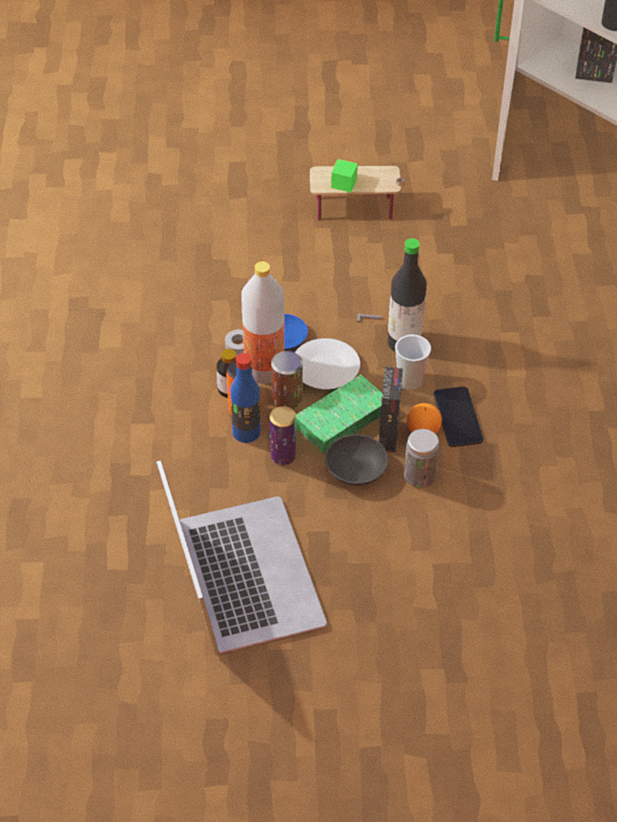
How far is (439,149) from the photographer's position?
3943 millimetres

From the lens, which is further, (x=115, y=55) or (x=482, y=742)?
(x=115, y=55)

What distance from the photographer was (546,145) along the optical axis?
12.977 ft

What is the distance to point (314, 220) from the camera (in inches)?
148.47

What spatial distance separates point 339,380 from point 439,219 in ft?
1.903

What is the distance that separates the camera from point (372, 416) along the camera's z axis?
3.347 meters

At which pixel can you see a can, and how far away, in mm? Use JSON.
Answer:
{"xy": [287, 380], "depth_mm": 3305}

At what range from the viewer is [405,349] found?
340.4 centimetres

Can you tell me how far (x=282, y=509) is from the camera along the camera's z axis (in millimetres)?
3196

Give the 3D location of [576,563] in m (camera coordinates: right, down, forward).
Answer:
(0.531, 0.303, 3.128)

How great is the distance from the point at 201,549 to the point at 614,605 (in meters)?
0.815

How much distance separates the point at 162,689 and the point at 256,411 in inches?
24.91

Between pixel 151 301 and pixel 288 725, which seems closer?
pixel 288 725

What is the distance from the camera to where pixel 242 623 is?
3.017 metres

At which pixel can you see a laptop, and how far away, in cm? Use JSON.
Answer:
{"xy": [248, 574], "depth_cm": 309.0}

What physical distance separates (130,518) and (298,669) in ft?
1.605

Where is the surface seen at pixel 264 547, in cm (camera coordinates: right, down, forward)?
(-8.7, 27.0, 313.4)

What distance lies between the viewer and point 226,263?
12.051 feet

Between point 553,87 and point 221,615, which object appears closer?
point 221,615
